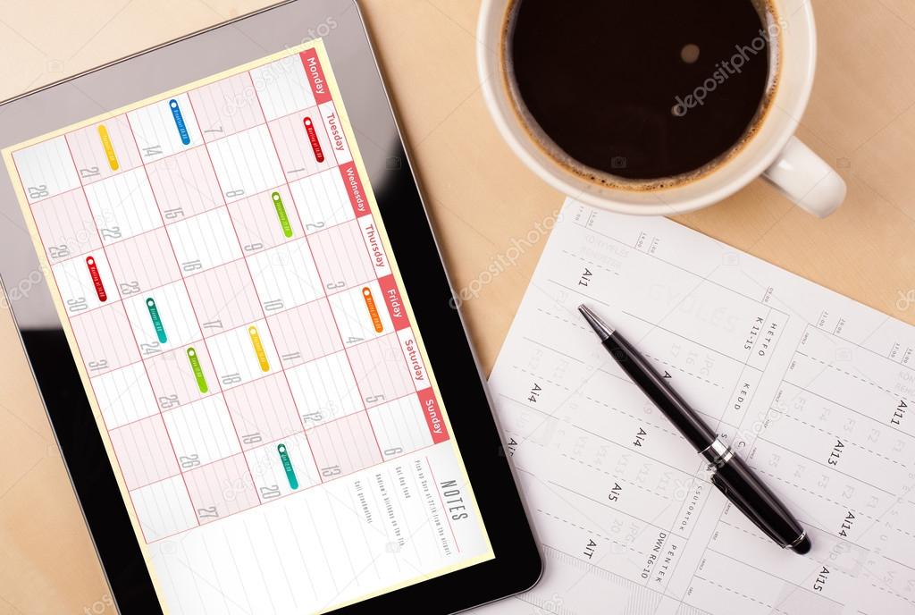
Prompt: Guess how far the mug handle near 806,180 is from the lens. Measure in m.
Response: Depth: 0.292 m.

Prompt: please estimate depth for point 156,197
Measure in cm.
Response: Around 37.0 cm.

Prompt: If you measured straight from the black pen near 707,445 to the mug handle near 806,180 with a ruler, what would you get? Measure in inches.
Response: approx 4.8 in

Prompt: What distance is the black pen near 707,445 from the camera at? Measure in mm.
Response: The black pen near 707,445 sits about 364 mm away.

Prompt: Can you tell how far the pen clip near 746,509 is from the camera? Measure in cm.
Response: Approximately 36.4 cm.

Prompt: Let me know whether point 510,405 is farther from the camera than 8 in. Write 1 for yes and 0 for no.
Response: 1

